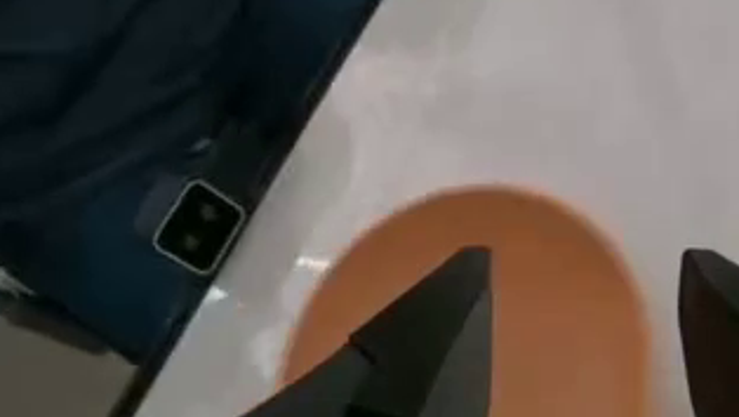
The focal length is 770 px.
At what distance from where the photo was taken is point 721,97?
1.193 ft

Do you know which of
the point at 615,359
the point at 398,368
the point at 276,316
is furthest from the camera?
the point at 276,316

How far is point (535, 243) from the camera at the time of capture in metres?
0.324

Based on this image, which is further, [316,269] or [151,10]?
[151,10]

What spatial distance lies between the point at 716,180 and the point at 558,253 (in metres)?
0.095

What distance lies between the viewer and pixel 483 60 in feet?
1.509

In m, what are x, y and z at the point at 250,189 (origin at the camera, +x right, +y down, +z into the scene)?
(-0.072, -0.013, 0.502)

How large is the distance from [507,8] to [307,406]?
441 mm

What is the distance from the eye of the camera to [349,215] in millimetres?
452

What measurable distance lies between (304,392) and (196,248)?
0.417 m

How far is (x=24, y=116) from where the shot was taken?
53.6cm

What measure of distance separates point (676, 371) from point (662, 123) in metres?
0.130

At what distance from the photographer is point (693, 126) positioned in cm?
36.5

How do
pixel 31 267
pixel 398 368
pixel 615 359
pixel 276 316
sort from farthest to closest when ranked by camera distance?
pixel 31 267 > pixel 276 316 > pixel 615 359 > pixel 398 368

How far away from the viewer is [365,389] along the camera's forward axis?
68 millimetres

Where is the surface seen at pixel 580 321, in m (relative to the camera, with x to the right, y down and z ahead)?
(0.089, 0.048, 0.317)

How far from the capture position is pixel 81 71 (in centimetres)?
54.6

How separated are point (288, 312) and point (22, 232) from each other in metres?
0.239

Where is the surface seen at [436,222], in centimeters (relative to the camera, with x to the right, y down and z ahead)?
(3.1, 0.6, 34.2)

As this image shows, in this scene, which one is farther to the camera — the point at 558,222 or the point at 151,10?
the point at 151,10

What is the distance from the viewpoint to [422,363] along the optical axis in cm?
7.2

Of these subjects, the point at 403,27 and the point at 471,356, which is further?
the point at 403,27

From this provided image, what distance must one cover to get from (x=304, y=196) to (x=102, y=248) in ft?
0.516
